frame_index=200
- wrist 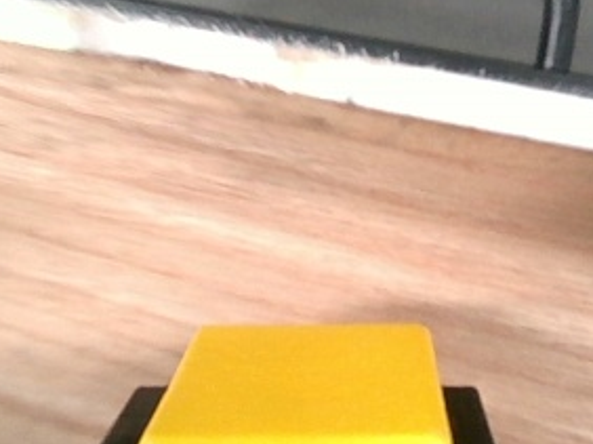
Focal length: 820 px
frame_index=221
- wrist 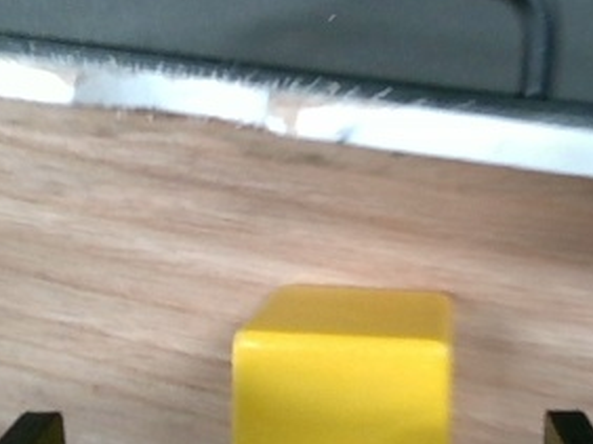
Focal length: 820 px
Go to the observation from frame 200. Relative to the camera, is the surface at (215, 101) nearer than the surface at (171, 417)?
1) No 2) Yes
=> 1)
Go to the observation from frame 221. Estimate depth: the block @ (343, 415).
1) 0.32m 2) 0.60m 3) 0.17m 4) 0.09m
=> 3)
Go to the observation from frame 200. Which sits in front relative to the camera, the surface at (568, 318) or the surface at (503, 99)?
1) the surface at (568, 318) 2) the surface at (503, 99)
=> 2)
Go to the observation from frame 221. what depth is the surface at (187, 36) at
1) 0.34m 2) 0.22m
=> 1)
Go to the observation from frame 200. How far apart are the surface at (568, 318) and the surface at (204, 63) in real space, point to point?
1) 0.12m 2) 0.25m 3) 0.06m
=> 1)
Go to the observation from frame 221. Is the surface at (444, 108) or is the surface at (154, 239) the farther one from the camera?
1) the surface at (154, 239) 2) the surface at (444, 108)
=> 1)
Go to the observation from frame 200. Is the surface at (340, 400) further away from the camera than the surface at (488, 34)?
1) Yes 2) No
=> 2)
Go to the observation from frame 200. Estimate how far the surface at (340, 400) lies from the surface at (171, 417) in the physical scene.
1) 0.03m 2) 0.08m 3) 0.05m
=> 1)
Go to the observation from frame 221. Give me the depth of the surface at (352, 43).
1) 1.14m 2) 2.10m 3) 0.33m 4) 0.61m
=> 3)
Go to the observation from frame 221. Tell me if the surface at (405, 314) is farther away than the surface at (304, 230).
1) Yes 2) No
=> 2)
